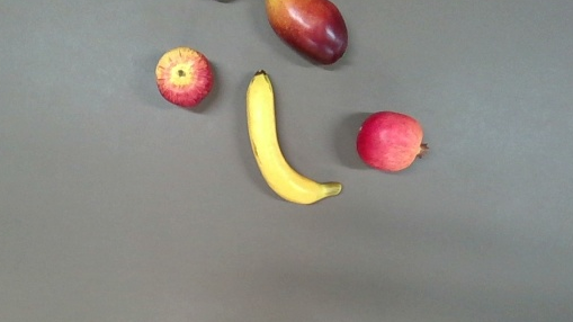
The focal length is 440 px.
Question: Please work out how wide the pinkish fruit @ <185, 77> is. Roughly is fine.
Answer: 7cm

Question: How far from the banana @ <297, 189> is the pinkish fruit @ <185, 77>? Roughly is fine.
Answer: 20cm

